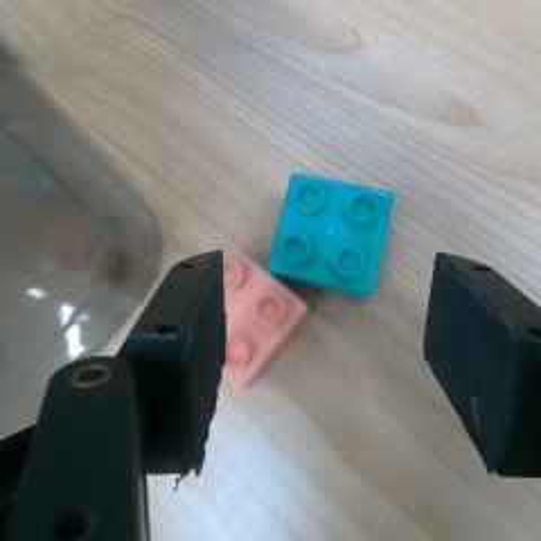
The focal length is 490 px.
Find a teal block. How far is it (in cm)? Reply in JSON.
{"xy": [332, 233], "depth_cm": 14.5}
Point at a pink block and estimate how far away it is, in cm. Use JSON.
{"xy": [258, 323], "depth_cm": 14.2}
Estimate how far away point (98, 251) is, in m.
0.175
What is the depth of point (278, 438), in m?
0.155
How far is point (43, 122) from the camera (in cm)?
18.7
